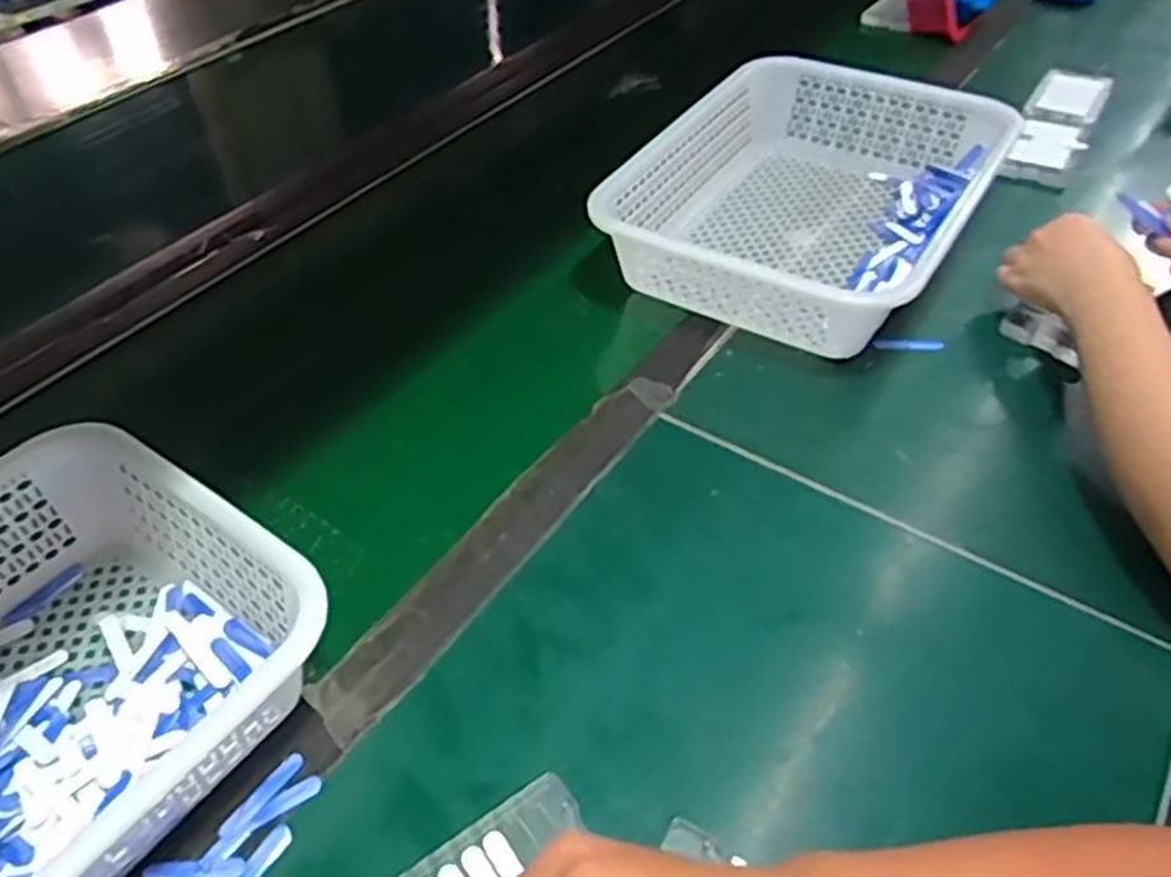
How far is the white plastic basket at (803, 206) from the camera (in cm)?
76.1
